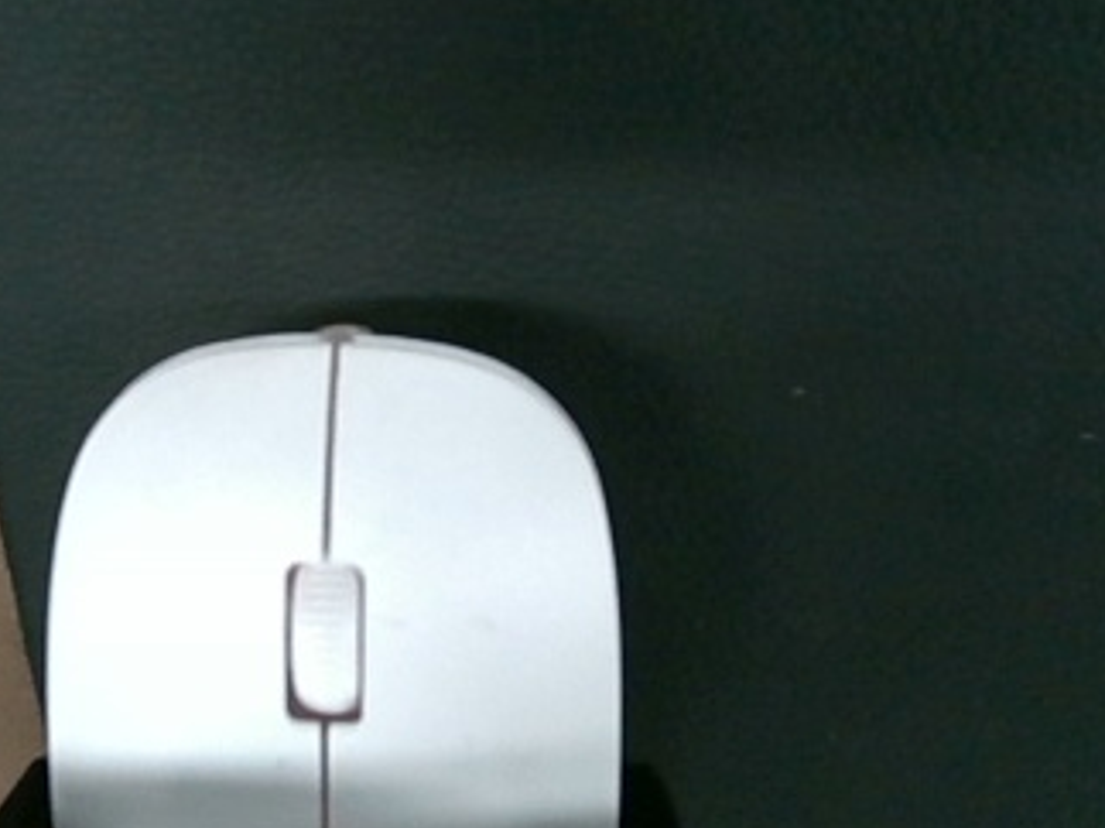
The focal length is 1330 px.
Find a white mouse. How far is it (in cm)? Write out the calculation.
Pixel: (333, 597)
Edge pixels: (49, 752), (617, 752)
Apparent size = 617 − 49 = 568 px
Physical size ≈ 5.7 cm
Depth = focal length × physical size / apparent size = 1330 × 5.7 / 568 = 13.3 cm
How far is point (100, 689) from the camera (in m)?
0.13
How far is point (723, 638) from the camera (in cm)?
16.2
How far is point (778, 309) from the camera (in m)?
0.15
